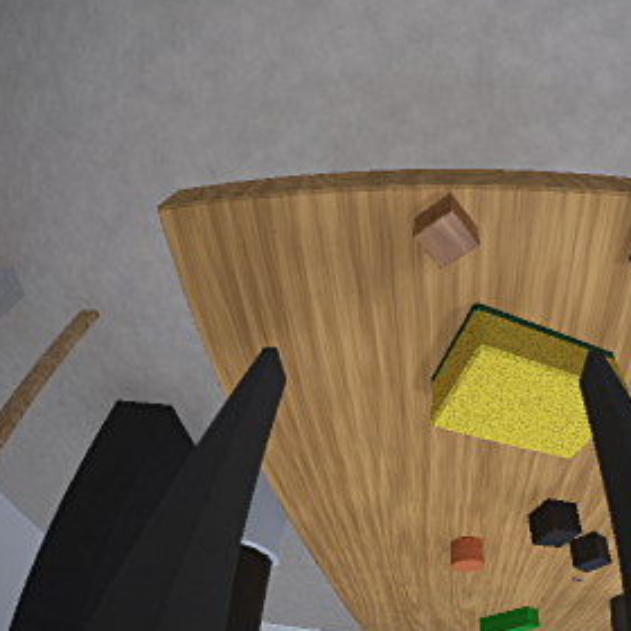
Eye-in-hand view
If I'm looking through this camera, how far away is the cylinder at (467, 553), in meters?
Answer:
The depth is 0.358 m.
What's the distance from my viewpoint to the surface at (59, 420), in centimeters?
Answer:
That's 215.8 cm.
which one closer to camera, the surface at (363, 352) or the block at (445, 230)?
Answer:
Going with the block at (445, 230).
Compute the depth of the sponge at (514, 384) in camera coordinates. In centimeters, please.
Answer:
The sponge at (514, 384) sits about 19.7 cm away.
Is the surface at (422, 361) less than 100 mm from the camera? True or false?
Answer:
False.
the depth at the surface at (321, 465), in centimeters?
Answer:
Approximately 33.7 cm.
